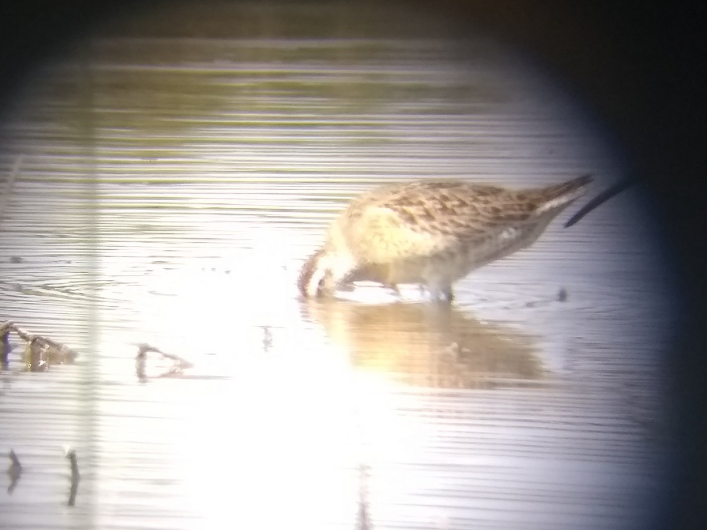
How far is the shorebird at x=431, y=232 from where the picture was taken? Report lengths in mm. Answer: 708 mm, roughly.
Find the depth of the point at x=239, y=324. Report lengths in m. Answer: Depth: 0.709 m.
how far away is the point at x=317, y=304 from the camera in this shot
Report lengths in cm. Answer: Around 71.1 cm.
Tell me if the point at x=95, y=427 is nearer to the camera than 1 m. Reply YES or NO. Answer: YES
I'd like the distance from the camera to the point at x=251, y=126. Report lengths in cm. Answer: Maybe 70.7 cm.
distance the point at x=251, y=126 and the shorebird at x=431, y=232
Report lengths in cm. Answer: I'd say 15.9 cm.
